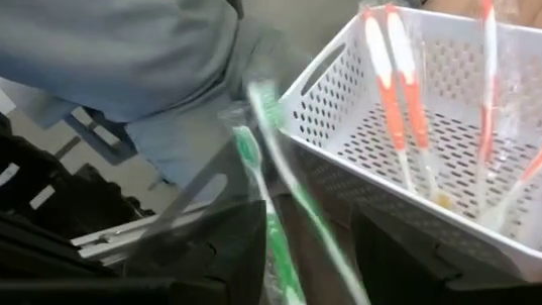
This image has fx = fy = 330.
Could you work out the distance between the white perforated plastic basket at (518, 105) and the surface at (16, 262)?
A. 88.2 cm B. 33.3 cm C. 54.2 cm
B.
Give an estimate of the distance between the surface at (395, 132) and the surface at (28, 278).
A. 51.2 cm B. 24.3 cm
B.
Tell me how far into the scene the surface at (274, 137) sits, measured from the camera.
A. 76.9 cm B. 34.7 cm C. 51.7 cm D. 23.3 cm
D.
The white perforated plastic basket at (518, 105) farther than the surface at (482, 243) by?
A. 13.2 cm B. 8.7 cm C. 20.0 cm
B.
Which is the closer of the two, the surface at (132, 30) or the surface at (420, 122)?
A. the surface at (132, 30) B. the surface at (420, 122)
B.
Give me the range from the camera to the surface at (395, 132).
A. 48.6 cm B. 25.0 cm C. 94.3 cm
B.
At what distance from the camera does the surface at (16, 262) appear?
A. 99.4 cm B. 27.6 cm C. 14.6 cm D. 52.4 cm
C.
